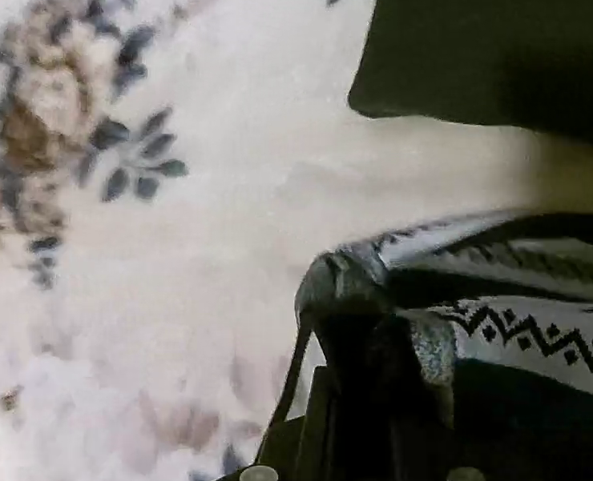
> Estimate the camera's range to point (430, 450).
I'd say 82 millimeters.
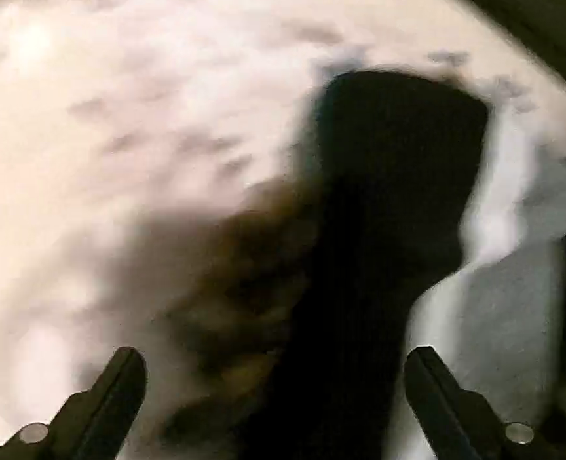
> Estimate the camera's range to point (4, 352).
I'd say 144 millimeters.
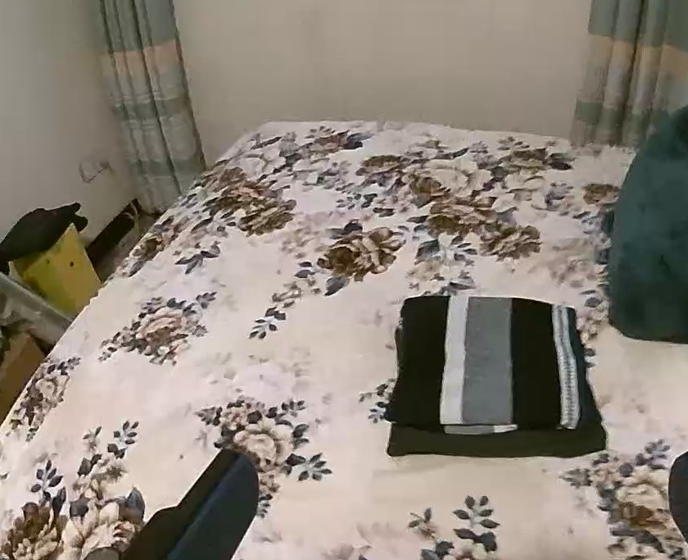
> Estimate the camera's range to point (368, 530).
I'd say 596 millimeters.
